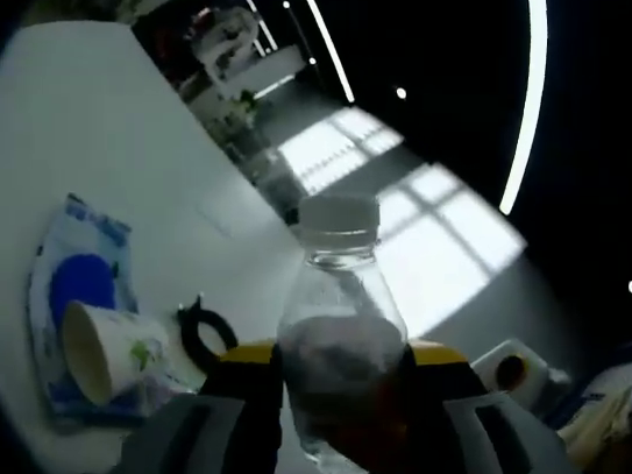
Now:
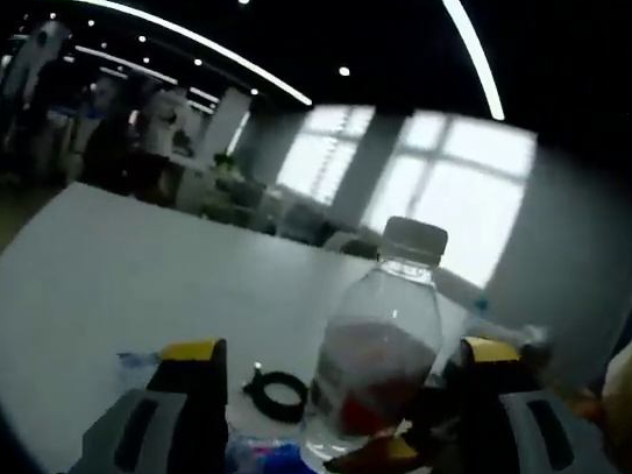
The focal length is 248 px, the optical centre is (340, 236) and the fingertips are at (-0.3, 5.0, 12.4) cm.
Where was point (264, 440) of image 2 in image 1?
[183, 384]
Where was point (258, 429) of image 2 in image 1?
[181, 368]
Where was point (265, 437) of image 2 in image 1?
[184, 381]
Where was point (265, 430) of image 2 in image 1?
[186, 371]
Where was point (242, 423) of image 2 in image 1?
[170, 354]
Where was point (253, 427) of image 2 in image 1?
[178, 365]
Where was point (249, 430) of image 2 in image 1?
[175, 366]
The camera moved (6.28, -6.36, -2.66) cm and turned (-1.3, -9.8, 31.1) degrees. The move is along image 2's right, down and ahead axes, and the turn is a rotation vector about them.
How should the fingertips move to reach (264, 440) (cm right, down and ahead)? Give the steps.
Same point in image 1: (183, 384)
Lens distortion: too large to triangulate
Estimated depth ≈ 23.1 cm
Right of the camera ≈ -10.0 cm
Down from the camera ≈ 26.9 cm
From the fingertips = (right, down, depth) - fingertips = (-10.0, 26.9, 23.1) - (-0.3, 5.0, 12.4) = (-9.7, 21.9, 10.7) cm
Between the fingers? no
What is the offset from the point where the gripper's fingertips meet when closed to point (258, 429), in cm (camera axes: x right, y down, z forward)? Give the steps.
Same point in image 1: (181, 368)
Lens distortion: too large to triangulate
Estimated depth ≈ 24.7 cm
Right of the camera ≈ -11.1 cm
Down from the camera ≈ 26.2 cm
From the fingertips = (right, down, depth) - fingertips = (-11.1, 26.2, 24.7) - (-0.3, 5.0, 12.4) = (-10.8, 21.2, 12.3) cm
Between the fingers? no
